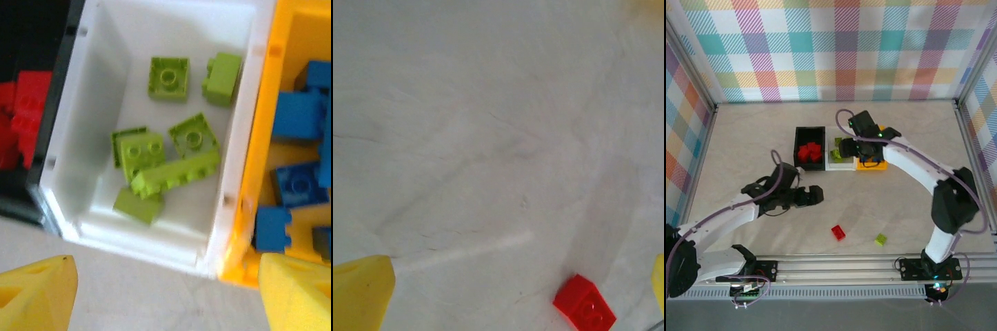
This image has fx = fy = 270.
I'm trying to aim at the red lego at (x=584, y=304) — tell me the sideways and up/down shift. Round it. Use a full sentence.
Centering the claw on the red lego at (x=584, y=304) means moving it 5 cm to the right and 11 cm down.
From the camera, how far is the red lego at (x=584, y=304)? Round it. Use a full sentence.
The distance between the lens and the red lego at (x=584, y=304) is 20 cm.
